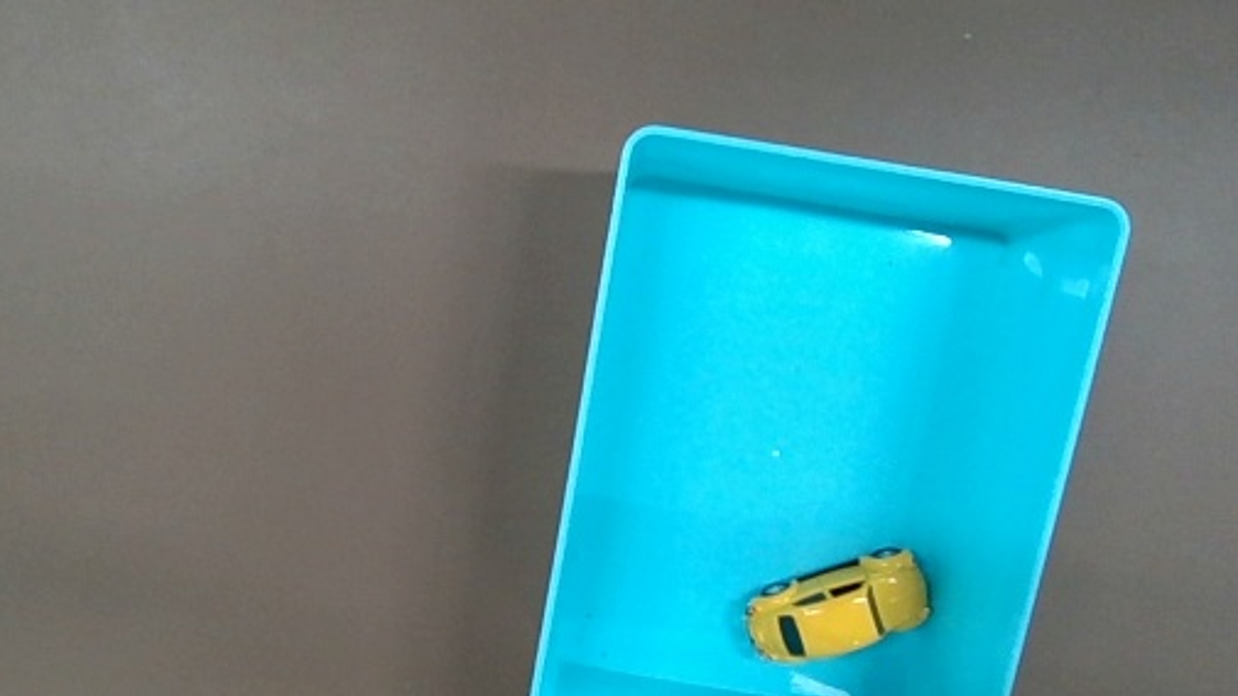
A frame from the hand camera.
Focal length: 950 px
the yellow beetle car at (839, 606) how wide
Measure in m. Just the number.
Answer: 0.048
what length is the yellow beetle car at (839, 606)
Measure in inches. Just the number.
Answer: 4.2
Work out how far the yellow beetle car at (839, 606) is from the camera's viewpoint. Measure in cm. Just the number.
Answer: 53.9
